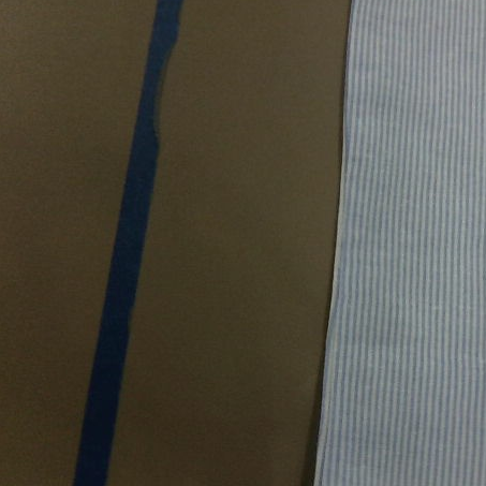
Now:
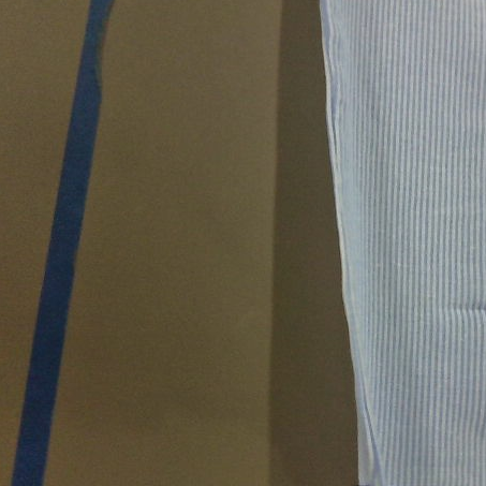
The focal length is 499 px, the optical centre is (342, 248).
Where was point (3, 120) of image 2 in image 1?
[59, 176]
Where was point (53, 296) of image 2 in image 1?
[107, 360]
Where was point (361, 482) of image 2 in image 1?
out of view
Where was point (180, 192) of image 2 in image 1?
[238, 245]
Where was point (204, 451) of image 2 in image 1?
out of view
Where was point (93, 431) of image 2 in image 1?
out of view
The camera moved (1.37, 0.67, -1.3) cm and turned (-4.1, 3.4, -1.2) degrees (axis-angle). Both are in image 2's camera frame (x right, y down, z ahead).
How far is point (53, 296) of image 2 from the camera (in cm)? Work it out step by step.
In image 1: (107, 360)
Lens distortion: small
With the camera's turn undone = (107, 360) rotated by (4.1, -3.4, 1.2) degrees = (71, 321)
Shift in y = 321 - 296 = 25 px
Pixels from centre = 321 - 248 = 73 px
Depth = (focal length * move down - pixels from centre * move ahead) / shift = (499 * 0.67 - 73 * (-1.3)) / 25 = (334.33 - (-94.9)) / 25 = 429.23 / 25 = 17.2 cm
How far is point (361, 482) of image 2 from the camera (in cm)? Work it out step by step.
In image 1: out of view, so can't triangulate
Depth by eye: about 17.1 cm
